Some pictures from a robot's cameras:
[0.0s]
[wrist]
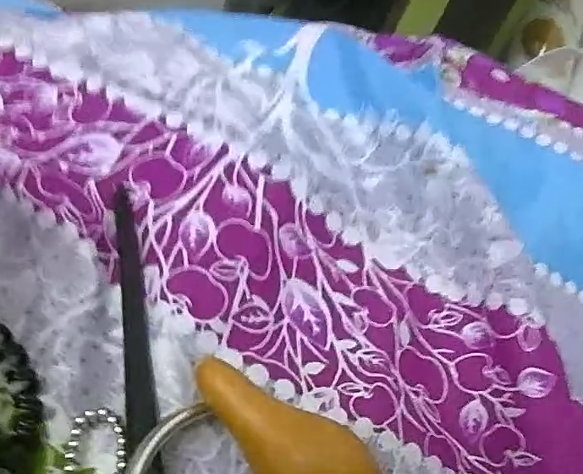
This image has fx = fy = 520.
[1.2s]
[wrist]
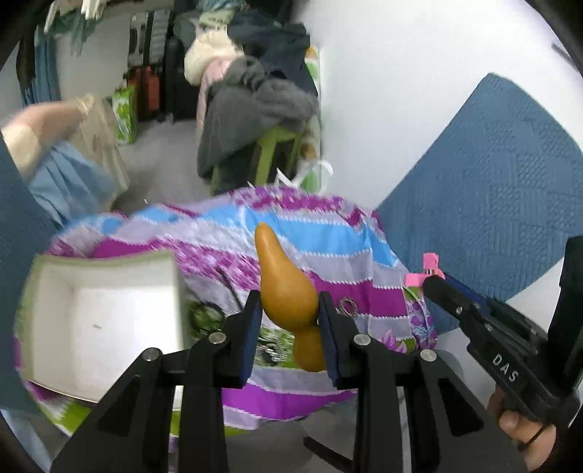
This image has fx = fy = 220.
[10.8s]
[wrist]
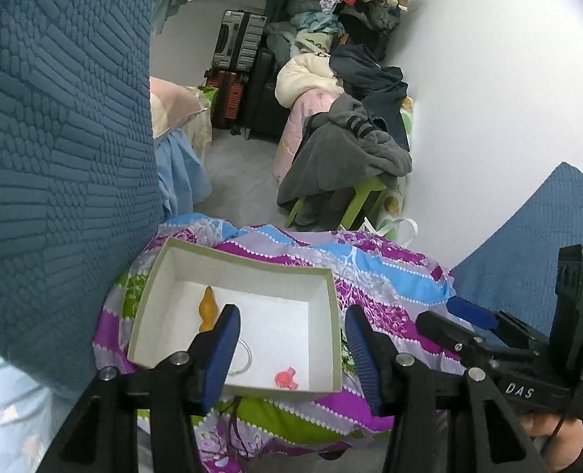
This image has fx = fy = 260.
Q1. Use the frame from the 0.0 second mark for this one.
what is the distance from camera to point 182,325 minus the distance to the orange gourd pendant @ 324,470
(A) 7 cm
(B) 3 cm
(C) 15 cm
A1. (B) 3 cm

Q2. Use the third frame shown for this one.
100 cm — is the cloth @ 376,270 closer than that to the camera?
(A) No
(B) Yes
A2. (B) Yes

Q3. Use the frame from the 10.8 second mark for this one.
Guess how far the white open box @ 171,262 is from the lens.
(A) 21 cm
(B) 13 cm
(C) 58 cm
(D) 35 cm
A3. (D) 35 cm

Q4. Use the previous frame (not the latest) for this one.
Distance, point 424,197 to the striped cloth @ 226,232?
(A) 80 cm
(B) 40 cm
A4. (B) 40 cm

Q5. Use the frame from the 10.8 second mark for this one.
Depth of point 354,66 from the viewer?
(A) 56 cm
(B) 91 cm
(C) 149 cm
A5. (B) 91 cm

